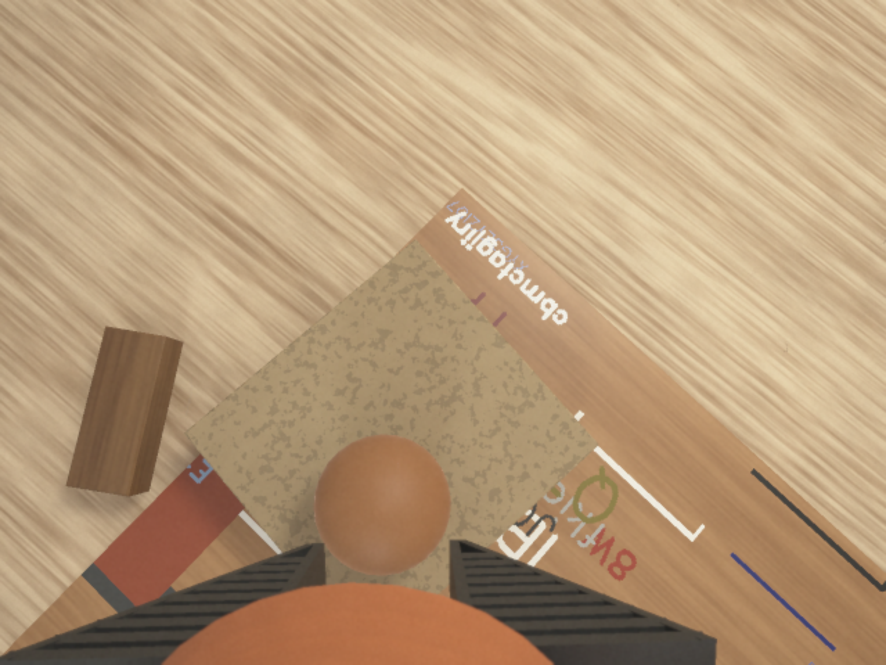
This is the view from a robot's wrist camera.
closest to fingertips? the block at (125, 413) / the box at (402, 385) the box
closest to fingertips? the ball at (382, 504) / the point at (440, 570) the ball at (382, 504)
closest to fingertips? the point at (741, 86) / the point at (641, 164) the point at (641, 164)
